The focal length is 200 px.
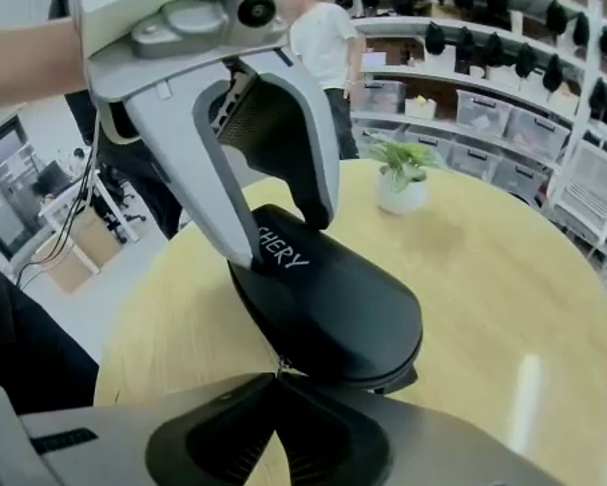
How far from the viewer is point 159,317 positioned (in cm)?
15.0

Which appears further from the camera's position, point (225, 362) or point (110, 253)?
point (110, 253)

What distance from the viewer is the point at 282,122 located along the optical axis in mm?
135

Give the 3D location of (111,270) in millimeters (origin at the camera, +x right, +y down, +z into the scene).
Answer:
(-1723, 185, 1345)

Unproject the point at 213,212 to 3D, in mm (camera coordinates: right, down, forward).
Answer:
(-49, -18, 106)

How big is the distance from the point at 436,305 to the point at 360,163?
0.295 m

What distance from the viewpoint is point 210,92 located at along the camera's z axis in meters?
0.106

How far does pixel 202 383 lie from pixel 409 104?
221.6 centimetres

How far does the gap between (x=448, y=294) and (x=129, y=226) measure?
2224mm

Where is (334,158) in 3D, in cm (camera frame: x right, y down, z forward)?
(2.3, -6.0, 14.2)

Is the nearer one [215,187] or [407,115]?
[215,187]

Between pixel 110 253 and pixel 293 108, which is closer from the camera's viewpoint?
pixel 293 108

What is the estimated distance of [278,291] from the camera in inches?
4.13

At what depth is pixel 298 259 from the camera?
12.1 centimetres

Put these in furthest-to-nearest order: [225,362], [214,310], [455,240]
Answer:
1. [455,240]
2. [214,310]
3. [225,362]

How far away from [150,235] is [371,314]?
2227 mm

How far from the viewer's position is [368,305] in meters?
0.107

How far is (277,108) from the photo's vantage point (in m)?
0.132

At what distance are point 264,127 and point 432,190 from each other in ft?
0.840

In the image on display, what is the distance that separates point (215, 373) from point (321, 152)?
0.554 feet

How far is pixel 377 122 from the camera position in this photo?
6.119 feet

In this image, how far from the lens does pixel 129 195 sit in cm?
251.8

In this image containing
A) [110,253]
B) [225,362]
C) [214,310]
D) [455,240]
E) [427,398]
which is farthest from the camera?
[110,253]
